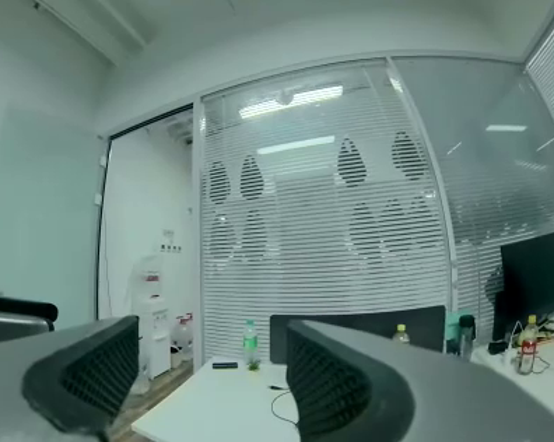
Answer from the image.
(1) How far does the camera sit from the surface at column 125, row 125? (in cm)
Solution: 127.5 centimeters
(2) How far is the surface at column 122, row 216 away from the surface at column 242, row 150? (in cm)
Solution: 143.2 centimeters
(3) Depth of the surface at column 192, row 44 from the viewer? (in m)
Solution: 1.316 meters
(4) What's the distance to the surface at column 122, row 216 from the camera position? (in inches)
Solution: 65.8 inches
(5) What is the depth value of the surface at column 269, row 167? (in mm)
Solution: 1138 millimeters
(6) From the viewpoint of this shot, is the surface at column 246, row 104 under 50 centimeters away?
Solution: No
